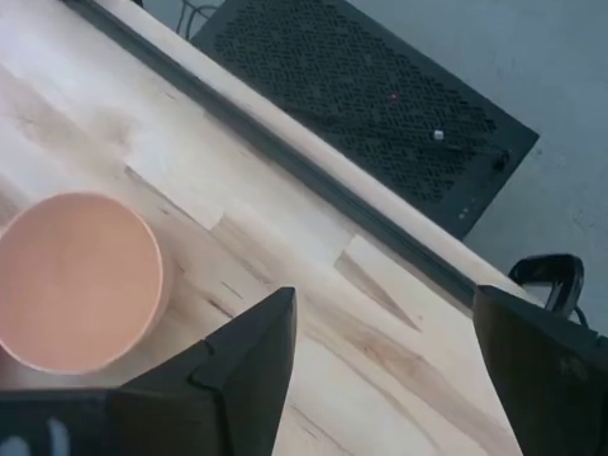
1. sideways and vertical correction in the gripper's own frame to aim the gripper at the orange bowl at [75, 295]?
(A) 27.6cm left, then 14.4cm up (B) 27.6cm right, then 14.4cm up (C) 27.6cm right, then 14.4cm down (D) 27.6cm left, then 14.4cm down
(D) 27.6cm left, then 14.4cm down
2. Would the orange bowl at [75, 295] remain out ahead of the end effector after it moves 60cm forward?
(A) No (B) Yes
(A) No
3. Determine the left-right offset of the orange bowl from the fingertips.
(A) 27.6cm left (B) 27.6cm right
(A) 27.6cm left
